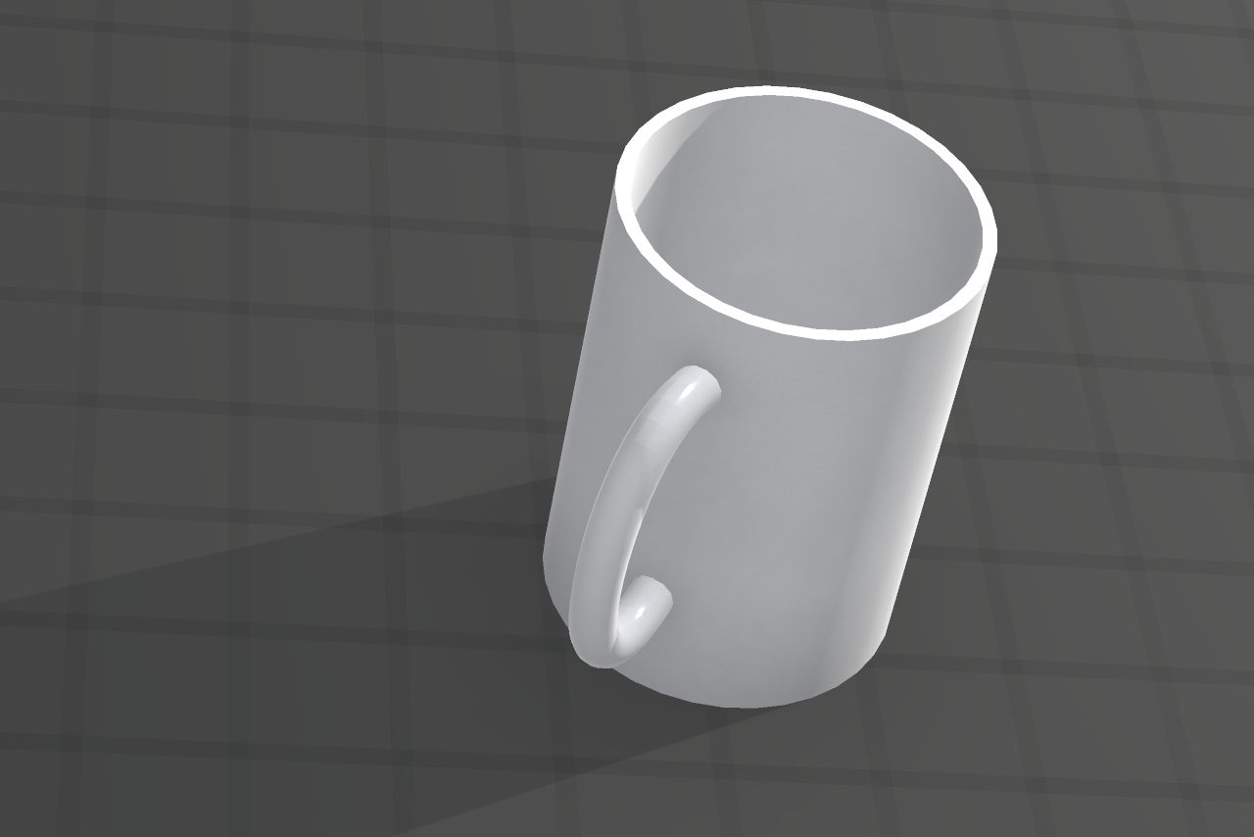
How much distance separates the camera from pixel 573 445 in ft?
2.526

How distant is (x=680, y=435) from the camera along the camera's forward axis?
2.325ft

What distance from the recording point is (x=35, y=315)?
836 millimetres

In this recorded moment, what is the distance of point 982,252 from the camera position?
734mm

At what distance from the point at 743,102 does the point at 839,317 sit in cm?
6.1

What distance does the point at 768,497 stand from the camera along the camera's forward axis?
737mm

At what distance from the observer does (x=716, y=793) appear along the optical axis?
2.501ft

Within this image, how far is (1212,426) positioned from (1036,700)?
4.21 inches

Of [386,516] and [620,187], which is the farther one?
[386,516]

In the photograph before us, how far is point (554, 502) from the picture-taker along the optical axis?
2.597 feet

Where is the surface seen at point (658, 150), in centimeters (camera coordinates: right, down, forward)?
(0.7, -5.5, 75.3)

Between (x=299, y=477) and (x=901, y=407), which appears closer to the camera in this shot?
(x=901, y=407)

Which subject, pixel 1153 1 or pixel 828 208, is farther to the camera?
pixel 1153 1

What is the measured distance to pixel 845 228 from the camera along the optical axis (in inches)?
30.80

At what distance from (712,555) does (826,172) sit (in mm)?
87

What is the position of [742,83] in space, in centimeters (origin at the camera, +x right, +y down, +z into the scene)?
(2.9, -8.6, 93.8)
